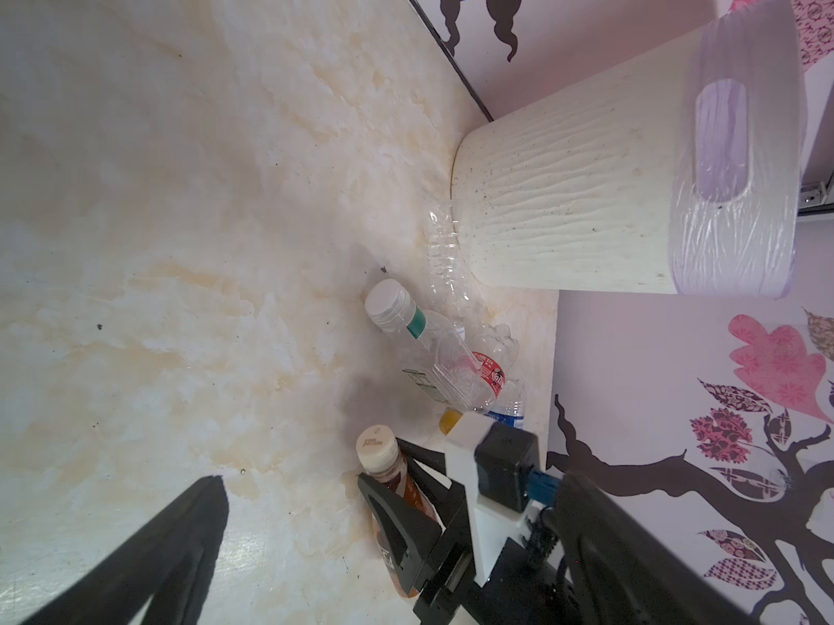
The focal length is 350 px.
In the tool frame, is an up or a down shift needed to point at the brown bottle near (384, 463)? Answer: Down.
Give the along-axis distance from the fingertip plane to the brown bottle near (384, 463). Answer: 13.1 cm.
